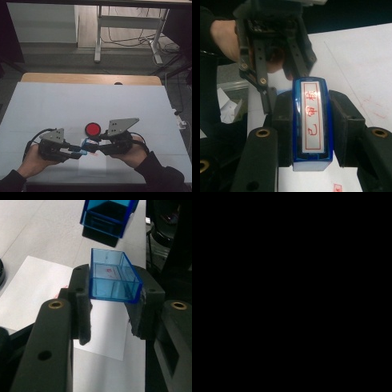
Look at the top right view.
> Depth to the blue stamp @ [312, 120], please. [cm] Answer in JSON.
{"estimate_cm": 8.5}
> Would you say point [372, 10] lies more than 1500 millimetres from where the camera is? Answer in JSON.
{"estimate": false}
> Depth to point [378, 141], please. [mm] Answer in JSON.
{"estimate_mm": 65}
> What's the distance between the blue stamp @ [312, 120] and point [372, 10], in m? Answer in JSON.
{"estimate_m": 0.724}
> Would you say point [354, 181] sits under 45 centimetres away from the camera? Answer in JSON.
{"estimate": true}
